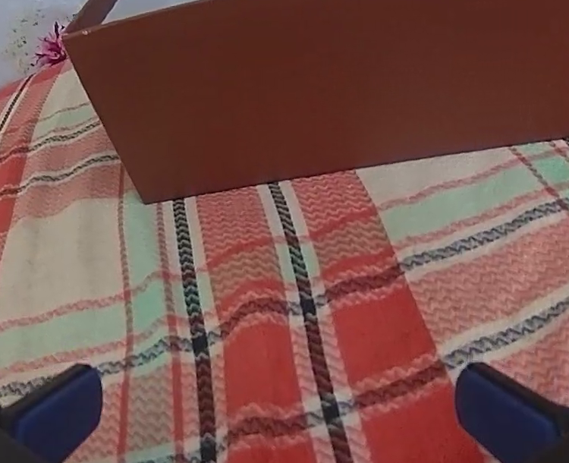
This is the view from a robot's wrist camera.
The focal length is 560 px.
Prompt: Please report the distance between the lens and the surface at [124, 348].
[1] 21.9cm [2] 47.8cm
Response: 1

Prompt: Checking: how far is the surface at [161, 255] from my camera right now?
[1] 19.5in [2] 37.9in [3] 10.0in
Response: 3

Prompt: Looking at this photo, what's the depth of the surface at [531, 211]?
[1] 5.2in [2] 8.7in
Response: 2

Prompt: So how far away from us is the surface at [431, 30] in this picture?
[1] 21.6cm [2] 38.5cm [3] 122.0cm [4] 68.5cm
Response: 1

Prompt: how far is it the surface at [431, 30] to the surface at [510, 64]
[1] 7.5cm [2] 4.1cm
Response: 2

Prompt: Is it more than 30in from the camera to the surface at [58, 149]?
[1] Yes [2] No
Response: 2

